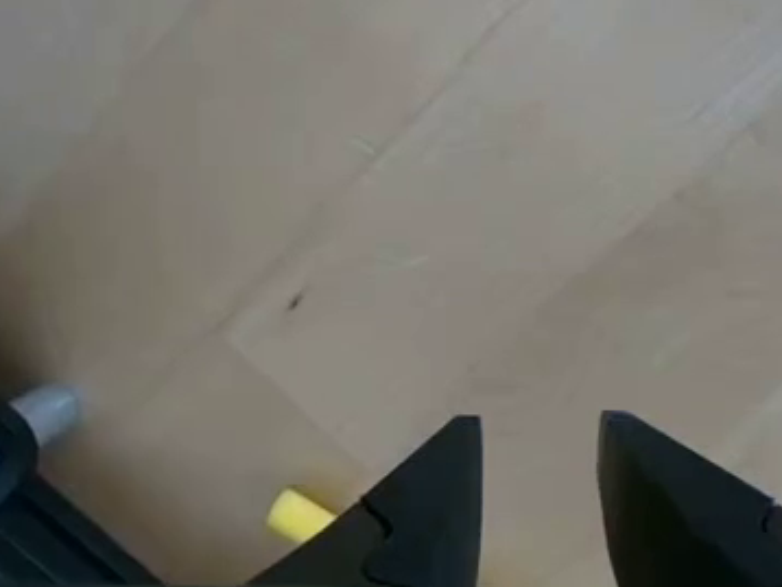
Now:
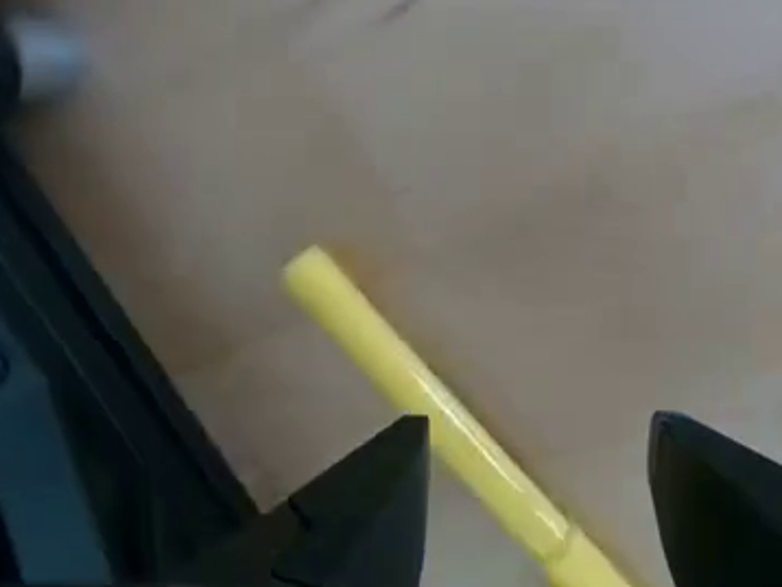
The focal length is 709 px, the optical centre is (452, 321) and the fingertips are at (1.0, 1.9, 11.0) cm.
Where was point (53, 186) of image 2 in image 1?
[84, 499]
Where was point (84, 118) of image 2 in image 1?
[98, 440]
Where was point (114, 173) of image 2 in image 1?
[127, 475]
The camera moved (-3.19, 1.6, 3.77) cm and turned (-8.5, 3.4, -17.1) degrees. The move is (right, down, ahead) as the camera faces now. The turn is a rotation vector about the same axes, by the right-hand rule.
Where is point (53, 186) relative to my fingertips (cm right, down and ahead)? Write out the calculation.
Same point in image 1: (84, 499)
Lens distortion: small
Without the rotation = (84, 499) rotated by (8.5, -3.4, 17.1) degrees = (14, 273)
Parallax in y = 273 − 186 = 87 px
Pixels from centre = 273 − 321 = -48 px
Depth = (focal length × move down − pixels from centre × move ahead) ÷ parallax = (709 × 1.6 − (-48) × 3.77) ÷ 87 = (1134.4 − (-180.96)) ÷ 87 = 1315.36 ÷ 87 = 15.1 cm
Right of the camera = (x − centre x) × depth ÷ focal length = (53 − 452) × 15.1 ÷ 709 = -8.5 cm
Down from the camera = (y − centre y) × depth ÷ focal length = (186 − 321) × 15.1 ÷ 709 = -2.9 cm
Offset = (right, down, depth) − fingertips = (-8.5, -2.9, 15.1) − (1.0, 1.9, 11.0) = (-9.5, -4.8, 4.1) cm
Is that point where the fingertips would close? no
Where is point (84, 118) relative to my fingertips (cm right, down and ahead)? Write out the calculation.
Same point in image 1: (98, 440)
Lens distortion: small
Without the rotation = (98, 440) rotated by (8.5, -3.4, 17.1) degrees = (41, 219)
Parallax in y = 219 − 118 = 101 px
Pixels from centre = 219 − 321 = -102 px
Depth = (focal length × move down − pixels from centre × move ahead) ÷ parallax = (709 × 1.6 − (-102) × 3.77) ÷ 101 = (1134.4 − (-384.54)) ÷ 101 = 1518.94 ÷ 101 = 15.0 cm
Right of the camera = (x − centre x) × depth ÷ focal length = (84 − 452) × 15.0 ÷ 709 = -7.8 cm
Down from the camera = (y − centre y) × depth ÷ focal length = (118 − 321) × 15.0 ÷ 709 = -4.3 cm
Offset = (right, down, depth) − fingertips = (-7.8, -4.3, 15.0) − (1.0, 1.9, 11.0) = (-8.8, -6.2, 4.0) cm
Is that point where the fingertips would close? no
